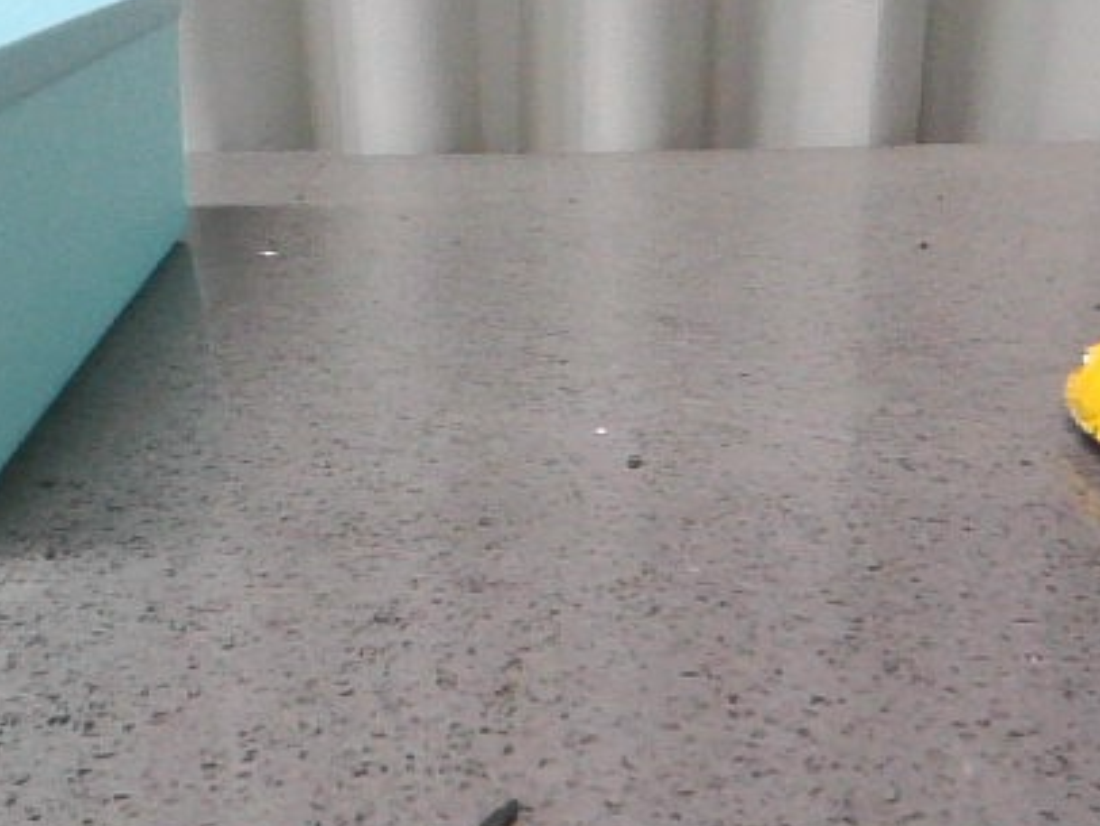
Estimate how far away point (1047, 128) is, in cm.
73.1
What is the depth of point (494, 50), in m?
0.767
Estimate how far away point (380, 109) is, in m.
0.718
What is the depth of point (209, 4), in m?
0.719
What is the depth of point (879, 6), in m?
0.698
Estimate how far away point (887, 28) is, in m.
0.707
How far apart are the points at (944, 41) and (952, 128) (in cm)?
5.0
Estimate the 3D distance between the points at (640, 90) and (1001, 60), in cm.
21.1
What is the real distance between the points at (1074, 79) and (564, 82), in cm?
27.6
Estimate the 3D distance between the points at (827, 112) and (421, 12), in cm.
22.3
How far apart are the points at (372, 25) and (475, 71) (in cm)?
7.6
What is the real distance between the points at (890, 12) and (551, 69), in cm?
19.4
